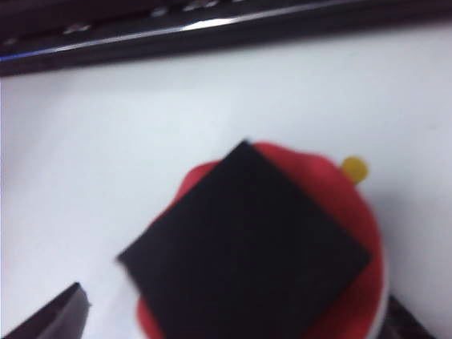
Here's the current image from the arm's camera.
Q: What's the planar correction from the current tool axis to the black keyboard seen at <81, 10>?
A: left by 7.8 cm and up by 4.6 cm
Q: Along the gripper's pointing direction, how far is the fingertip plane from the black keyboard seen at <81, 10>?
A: around 11.7 cm
